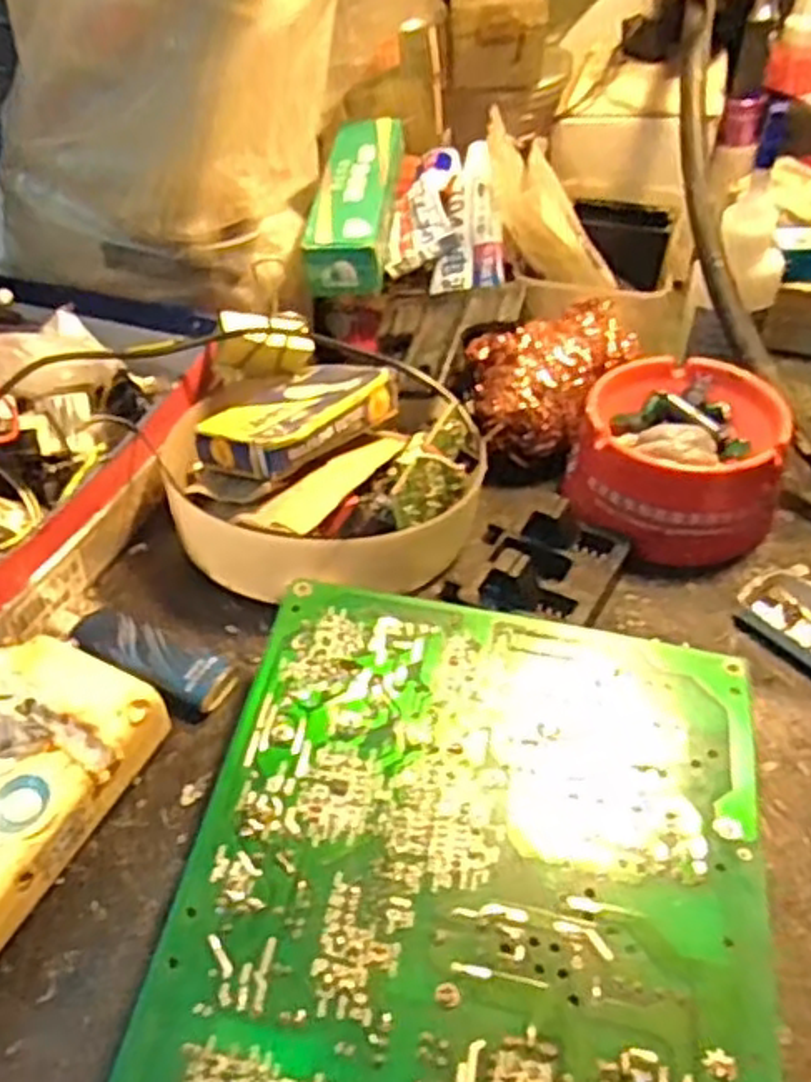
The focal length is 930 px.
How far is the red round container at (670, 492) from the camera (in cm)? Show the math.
Edges: (567, 463), (786, 463)
True size ≈ 9.3 cm
Apparent size = 786 - 567 = 219 px
Depth = focal length · true size / apparent size = 930 · 9.3 / 219 = 39.5 cm
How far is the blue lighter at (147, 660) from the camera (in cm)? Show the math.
Edges: (86, 615), (226, 699)
True size ≈ 6.4 cm
Apparent size = √((226 - 86)² + (699 - 615)²) = 163 px
Depth = focal length · true size / apparent size = 930 · 6.4 / 163 = 36.5 cm
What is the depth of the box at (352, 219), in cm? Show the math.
Edges: (366, 119), (338, 297)
True size ≈ 9.3 cm
Apparent size = √((366 - 338)² + (297 - 119)²) = 180 px
Depth = focal length · true size / apparent size = 930 · 9.3 / 180 = 48.0 cm
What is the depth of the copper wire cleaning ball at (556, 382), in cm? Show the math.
Edges: (471, 403), (641, 350)
True size ≈ 8.1 cm
Apparent size = √((641 - 471)² + (403 - 350)²) = 178 px
Depth = focal length · true size / apparent size = 930 · 8.1 / 178 = 42.3 cm
